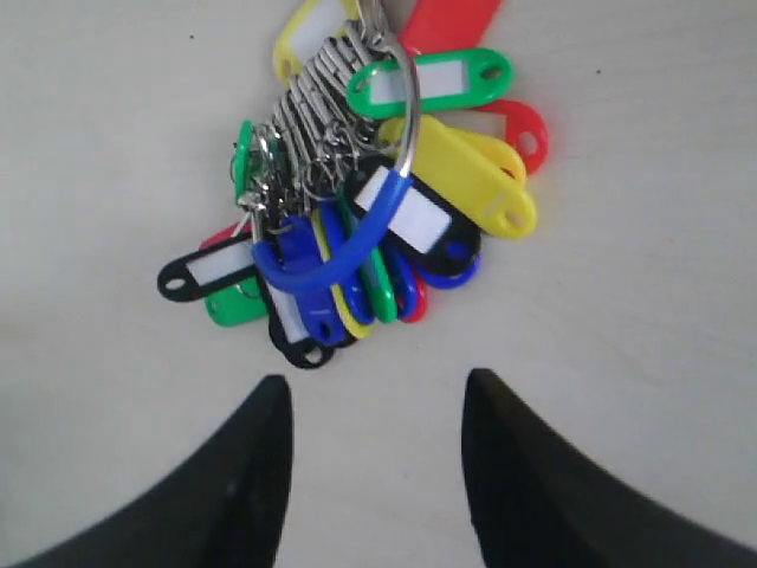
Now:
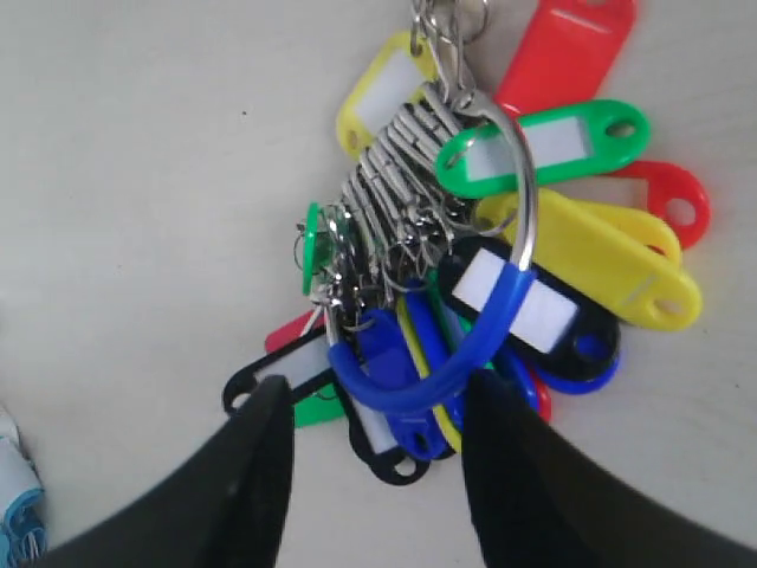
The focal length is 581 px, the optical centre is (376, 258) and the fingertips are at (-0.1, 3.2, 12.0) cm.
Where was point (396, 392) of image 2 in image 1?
[303, 274]
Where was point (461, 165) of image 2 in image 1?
[366, 90]
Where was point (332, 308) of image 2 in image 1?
[258, 212]
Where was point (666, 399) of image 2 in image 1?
[510, 293]
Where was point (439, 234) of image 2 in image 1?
[350, 154]
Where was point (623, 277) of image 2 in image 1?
[482, 193]
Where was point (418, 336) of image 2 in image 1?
[327, 238]
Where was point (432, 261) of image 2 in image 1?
[343, 176]
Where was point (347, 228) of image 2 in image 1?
[276, 147]
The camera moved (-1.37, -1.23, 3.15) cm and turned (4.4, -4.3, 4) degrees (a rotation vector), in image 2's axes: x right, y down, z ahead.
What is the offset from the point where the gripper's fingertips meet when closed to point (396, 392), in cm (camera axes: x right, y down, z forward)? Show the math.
Same point in image 1: (303, 274)
Lens distortion: small
Without the rotation = (303, 274) rotated by (-4.4, 4.3, -4) degrees = (350, 322)
Parallax in y = 322 − 392 = -70 px
Pixels from centre = 322 − 258 = 64 px
Depth = (focal length × move down − pixels from centre × move ahead) ÷ parallax = (581 × (-1.23) − 64 × 3.15) ÷ (-70) = (-714.63 − 201.6) ÷ (-70) = -916.23 ÷ (-70) = 13.1 cm
Right of the camera = (x − centre x) × depth ÷ focal length = (396 − 376) × 13.1 ÷ 581 = 0.5 cm
Down from the camera = (y − centre y) × depth ÷ focal length = (392 − 258) × 13.1 ÷ 581 = 3.0 cm
Offset = (right, down, depth) − fingertips = (0.5, 3.0, 13.1) − (-0.1, 3.2, 12.0) = (0.6, -0.2, 1.1) cm
Is that point where the fingertips would close? maybe
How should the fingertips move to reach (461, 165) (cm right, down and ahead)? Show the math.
Same point in image 1: (366, 90)
Lens distortion: small
Without the rotation = (366, 90) rotated by (-4.4, 4.3, -4) degrees = (399, 137)
Parallax in x = 399 − 461 = -62 px
Pixels from centre = 399 − 376 = 23 px
Depth = (focal length × move right − pixels from centre × move ahead) ÷ parallax = (581 × (-1.37) − 23 × 3.15) ÷ (-62) = (-795.97 − 72.45) ÷ (-62) = -868.42 ÷ (-62) = 14.0 cm
Right of the camera = (x − centre x) × depth ÷ focal length = (461 − 376) × 14.0 ÷ 581 = 2.0 cm
Down from the camera = (y − centre y) × depth ÷ focal length = (165 − 258) × 14.0 ÷ 581 = -2.2 cm
Offset = (right, down, depth) − fingertips = (2.0, -2.2, 14.0) − (-0.1, 3.2, 12.0) = (2.1, -5.4, 2.0) cm
Is that point where the fingertips would close? no
